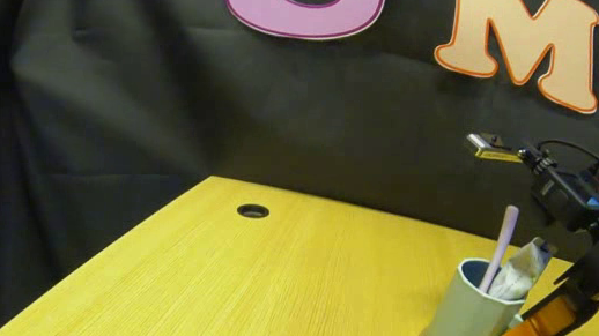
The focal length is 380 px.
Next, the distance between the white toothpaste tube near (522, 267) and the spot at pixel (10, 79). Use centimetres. 84.3 centimetres
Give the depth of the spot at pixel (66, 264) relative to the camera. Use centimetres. 65.9 centimetres
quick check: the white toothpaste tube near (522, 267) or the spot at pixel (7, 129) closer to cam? the white toothpaste tube near (522, 267)
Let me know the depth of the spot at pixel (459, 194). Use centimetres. 66.3 centimetres
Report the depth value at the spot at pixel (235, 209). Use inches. 24.1 inches
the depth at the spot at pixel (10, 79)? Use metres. 0.540 metres
